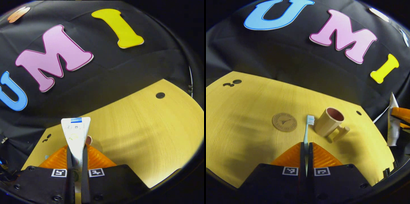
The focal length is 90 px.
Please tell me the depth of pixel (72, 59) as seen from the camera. Approximately 367 mm.
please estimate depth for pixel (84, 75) Approximately 431 mm.
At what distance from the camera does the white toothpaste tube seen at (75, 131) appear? Approximately 111 mm.
